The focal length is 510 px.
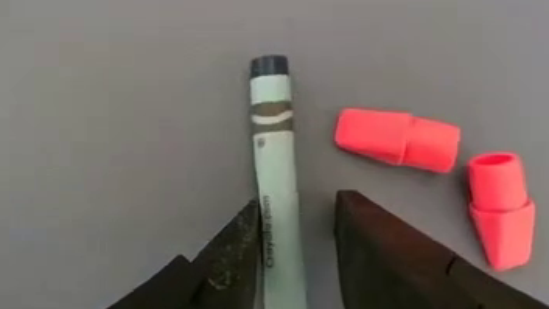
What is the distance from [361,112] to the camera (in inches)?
4.28

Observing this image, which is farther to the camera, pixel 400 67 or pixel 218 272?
pixel 400 67

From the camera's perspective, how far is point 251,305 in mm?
85

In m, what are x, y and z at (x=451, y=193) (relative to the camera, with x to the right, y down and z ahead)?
(0.039, 0.008, 0.115)

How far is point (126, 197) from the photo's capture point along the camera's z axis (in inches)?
4.10

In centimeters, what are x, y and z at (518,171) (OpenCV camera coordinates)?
(5.0, 0.3, 10.7)

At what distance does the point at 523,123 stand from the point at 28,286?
0.11 m

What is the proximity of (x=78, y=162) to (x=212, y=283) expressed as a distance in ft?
0.17

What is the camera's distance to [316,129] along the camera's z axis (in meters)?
0.11

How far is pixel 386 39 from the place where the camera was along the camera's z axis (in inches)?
4.59

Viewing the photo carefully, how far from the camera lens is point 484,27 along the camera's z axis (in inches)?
4.74

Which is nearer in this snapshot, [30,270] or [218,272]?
[218,272]

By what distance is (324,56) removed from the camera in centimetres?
11.4

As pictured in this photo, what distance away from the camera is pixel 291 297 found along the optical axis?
0.10 m

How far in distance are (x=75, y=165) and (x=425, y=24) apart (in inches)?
3.34

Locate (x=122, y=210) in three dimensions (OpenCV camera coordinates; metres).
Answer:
(-0.032, 0.012, 0.104)

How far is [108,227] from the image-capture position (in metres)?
0.10

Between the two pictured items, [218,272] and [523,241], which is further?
[523,241]

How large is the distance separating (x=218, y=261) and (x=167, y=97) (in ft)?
0.16

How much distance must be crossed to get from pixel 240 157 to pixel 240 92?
1.4cm

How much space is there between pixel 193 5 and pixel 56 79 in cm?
3.4
